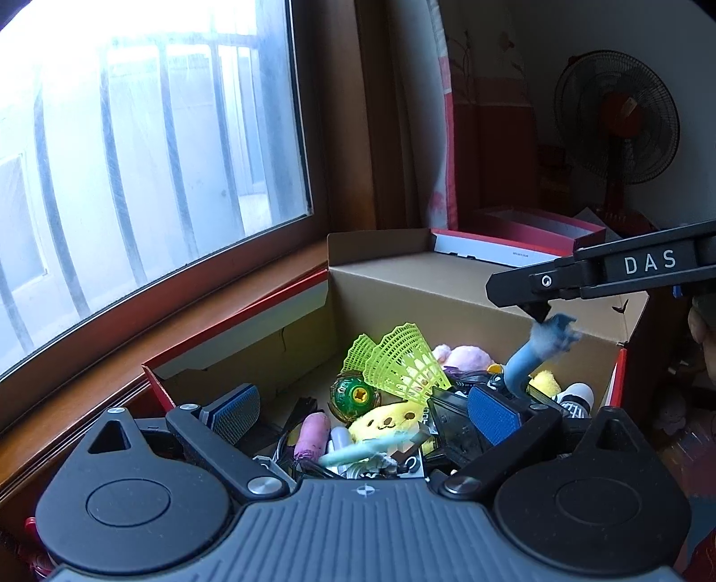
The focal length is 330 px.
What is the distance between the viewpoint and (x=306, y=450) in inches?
10.54

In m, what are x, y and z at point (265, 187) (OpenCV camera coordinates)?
(-0.214, -0.255, 0.665)

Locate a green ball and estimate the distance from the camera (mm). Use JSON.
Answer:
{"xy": [353, 395], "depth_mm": 322}

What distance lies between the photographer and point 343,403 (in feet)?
1.05

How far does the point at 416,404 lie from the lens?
0.26m

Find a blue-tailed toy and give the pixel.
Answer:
(532, 353)

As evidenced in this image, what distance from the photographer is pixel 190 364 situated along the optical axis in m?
0.28

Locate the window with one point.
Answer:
(134, 134)

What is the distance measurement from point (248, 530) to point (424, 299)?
297mm

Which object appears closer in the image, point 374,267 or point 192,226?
point 374,267

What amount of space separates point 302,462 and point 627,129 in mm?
1181

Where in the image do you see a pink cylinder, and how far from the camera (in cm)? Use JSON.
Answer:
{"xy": [309, 434], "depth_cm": 28.4}

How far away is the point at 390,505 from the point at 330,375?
360 mm

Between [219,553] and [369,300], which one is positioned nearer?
[219,553]

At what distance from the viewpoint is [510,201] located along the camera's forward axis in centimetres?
75.9

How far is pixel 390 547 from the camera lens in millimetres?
41

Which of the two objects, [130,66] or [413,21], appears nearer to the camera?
[130,66]

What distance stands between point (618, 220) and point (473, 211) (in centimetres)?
59.9

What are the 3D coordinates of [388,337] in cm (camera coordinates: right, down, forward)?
(1.7, 2.3, 25.2)

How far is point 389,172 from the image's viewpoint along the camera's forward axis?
0.60 m

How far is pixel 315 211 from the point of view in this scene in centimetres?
59.7

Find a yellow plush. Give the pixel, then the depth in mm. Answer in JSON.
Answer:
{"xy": [384, 423], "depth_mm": 275}
